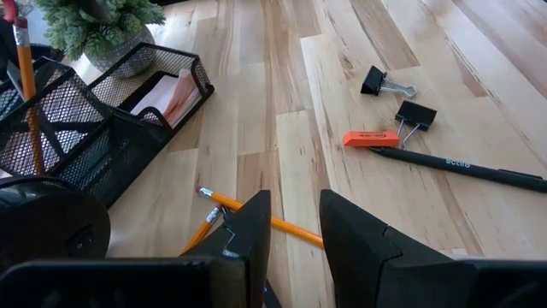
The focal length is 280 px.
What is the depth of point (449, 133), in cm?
26.4
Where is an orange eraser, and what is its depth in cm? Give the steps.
Pixel: (355, 138)
Opposite edges: (344, 139), (398, 139)
Span in pixels = 398 - 344 = 54 px
True span ≈ 4.9 cm
Depth = focal length × true span / span in pixels = 280 × 4.9 / 54 = 25.4 cm
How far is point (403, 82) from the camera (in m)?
0.31
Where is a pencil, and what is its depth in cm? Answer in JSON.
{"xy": [312, 238], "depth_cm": 22.5}
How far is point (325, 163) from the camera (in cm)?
26.8
